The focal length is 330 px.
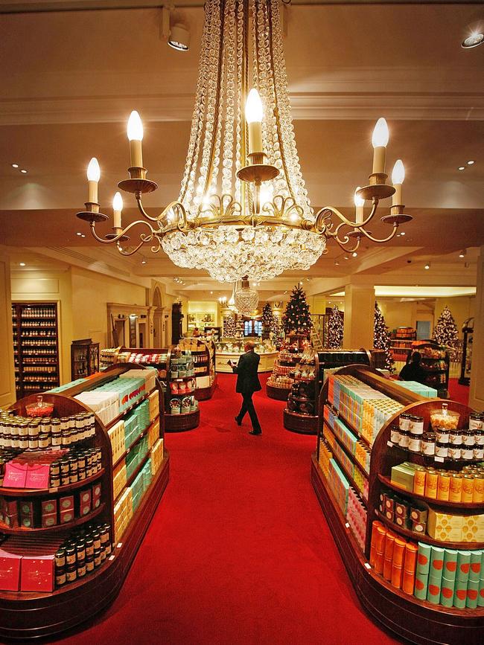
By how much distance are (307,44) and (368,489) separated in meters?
3.71

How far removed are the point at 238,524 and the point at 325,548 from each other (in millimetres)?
919

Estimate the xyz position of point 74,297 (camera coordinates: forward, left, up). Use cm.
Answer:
(895, 454, 66)

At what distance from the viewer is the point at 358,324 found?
1222 centimetres

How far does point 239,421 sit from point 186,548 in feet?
12.2

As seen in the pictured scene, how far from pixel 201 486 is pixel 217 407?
3.99 m

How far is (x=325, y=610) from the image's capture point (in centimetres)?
249

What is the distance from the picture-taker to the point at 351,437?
10.7 ft

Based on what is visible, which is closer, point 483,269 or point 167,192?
point 167,192

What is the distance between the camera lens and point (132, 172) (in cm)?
155

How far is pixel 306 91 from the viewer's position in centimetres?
319

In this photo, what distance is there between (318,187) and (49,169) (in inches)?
147

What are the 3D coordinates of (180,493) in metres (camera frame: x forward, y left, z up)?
(4.18, 0.78, -2.16)

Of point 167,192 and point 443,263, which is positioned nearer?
point 167,192

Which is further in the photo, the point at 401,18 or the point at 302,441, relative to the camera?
the point at 302,441

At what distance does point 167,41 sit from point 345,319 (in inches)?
457

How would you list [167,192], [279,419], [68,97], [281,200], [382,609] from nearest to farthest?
[281,200] < [382,609] < [68,97] < [167,192] < [279,419]

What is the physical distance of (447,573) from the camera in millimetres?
2193

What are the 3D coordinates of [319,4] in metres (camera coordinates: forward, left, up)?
(2.48, -0.58, 2.39)

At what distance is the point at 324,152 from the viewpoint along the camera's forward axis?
4113 millimetres

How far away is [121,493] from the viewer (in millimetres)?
2975

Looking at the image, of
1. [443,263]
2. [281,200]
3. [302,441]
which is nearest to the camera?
[281,200]

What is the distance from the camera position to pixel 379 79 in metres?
3.14
